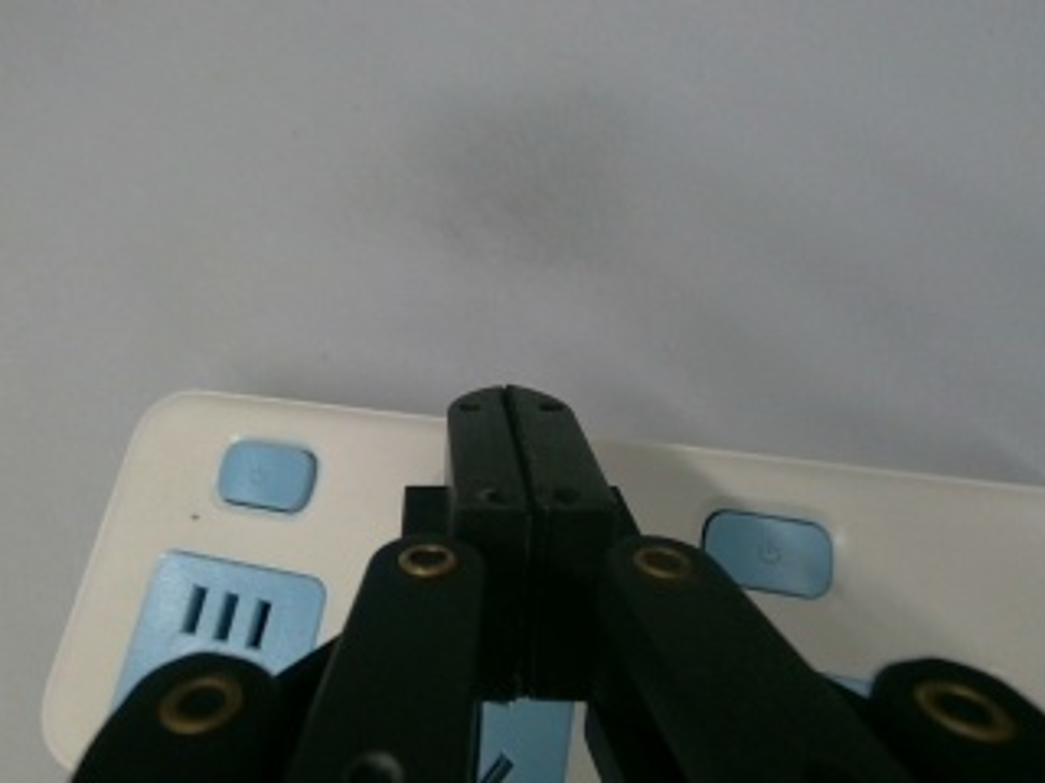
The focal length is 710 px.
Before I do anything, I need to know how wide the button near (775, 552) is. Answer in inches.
0.4 inches
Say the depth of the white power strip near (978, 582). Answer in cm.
9.8 centimeters
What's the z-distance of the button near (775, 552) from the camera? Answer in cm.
10.5 centimeters
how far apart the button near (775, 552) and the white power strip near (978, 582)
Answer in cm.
2.6 centimeters
